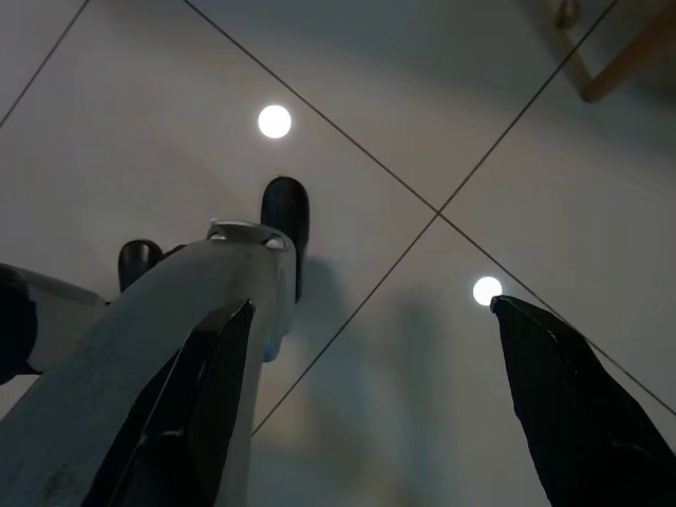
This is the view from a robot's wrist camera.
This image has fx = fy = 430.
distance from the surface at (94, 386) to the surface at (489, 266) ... 62.0 cm.
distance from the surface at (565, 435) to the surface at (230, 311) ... 7.5 cm.
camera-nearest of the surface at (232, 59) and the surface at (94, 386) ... The surface at (94, 386).
